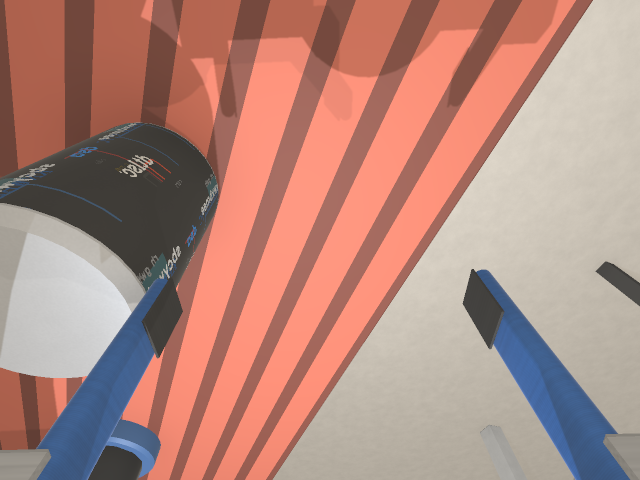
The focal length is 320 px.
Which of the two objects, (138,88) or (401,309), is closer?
(138,88)

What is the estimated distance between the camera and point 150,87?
0.554 feet

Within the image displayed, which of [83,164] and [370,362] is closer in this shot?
[83,164]

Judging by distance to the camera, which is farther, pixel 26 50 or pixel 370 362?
pixel 370 362

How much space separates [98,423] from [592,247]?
1785 mm

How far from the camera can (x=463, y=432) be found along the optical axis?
2130 mm

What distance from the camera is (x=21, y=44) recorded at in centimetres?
15.7

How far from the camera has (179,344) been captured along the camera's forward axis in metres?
0.271

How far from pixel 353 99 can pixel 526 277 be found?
1586 mm

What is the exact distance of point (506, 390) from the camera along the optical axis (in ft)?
6.237

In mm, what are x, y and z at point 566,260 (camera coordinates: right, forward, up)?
(1078, 1409, -90)

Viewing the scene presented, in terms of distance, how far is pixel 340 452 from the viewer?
2200 mm

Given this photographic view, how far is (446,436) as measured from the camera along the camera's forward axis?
214.8cm

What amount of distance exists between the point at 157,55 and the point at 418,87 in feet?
0.446

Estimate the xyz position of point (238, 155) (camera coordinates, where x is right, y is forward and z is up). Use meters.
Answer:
(-0.048, 0.190, 0.050)

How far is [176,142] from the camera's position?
16.9cm
